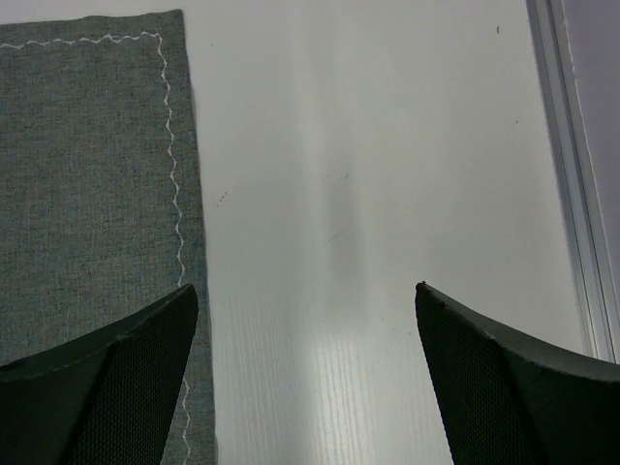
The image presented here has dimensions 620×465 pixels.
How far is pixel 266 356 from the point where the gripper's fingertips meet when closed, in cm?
17.0

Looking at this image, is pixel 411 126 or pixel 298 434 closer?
pixel 298 434

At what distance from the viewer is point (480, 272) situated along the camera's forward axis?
31.2 cm

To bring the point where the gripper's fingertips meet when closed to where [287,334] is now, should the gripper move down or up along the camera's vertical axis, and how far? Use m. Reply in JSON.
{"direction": "down", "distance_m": 0.059}

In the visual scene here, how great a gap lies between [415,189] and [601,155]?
17.2 cm

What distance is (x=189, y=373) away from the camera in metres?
0.293

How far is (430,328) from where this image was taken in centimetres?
12.6

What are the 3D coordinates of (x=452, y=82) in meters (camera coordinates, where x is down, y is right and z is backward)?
(-0.133, 0.127, -0.331)

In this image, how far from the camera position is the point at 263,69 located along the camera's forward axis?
0.326 m

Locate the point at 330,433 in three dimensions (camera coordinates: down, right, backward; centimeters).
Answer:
(15.5, 1.8, -29.3)

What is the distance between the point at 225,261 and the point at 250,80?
15.5 centimetres

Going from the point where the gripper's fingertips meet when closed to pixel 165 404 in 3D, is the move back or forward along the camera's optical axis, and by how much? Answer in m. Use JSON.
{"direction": "back", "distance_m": 0.036}

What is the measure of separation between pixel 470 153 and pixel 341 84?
0.412ft

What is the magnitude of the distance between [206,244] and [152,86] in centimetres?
14.4

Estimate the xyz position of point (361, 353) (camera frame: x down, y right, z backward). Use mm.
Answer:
(95, 43, -301)

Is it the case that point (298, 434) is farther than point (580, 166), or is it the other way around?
point (580, 166)

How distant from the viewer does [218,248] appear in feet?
1.005

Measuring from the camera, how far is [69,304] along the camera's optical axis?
0.974 feet

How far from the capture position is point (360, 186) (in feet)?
1.039

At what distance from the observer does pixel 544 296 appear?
0.311 m

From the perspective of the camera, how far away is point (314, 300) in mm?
304

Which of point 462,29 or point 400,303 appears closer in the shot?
point 400,303

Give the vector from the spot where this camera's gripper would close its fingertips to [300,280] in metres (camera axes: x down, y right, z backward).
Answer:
(0.017, -0.004, -0.157)

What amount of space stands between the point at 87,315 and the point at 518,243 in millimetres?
356

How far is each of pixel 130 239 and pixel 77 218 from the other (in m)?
0.047
